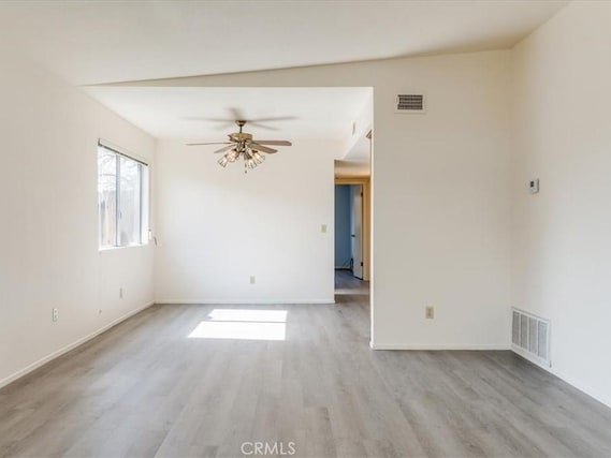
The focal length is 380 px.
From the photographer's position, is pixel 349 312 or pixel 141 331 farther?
pixel 349 312

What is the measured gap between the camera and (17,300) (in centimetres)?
279

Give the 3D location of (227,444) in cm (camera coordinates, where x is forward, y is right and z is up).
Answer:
(196, -41, -111)

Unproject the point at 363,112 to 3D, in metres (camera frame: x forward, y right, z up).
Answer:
(4.18, 0.62, 1.27)

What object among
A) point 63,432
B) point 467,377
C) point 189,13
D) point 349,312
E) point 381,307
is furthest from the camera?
point 349,312

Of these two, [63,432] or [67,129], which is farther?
[67,129]

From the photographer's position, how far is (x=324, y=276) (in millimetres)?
5808

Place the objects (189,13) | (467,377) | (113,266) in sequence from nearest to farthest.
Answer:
(189,13), (467,377), (113,266)

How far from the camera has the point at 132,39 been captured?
274cm

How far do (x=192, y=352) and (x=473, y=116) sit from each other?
11.1 feet

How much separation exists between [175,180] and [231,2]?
372 centimetres

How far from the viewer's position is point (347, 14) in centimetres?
265

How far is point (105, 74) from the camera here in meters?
3.30

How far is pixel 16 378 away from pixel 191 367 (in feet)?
4.11

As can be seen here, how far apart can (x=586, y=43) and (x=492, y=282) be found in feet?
6.56

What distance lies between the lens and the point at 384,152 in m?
3.61

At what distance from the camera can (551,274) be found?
3073 millimetres

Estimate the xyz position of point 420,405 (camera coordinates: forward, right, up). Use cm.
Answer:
(245, 72, -112)

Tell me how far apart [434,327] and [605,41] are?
250 cm

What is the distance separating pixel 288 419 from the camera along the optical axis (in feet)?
7.32

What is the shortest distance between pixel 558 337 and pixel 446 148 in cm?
180

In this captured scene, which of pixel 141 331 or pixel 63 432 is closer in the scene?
pixel 63 432

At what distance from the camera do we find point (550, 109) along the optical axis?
3103 millimetres
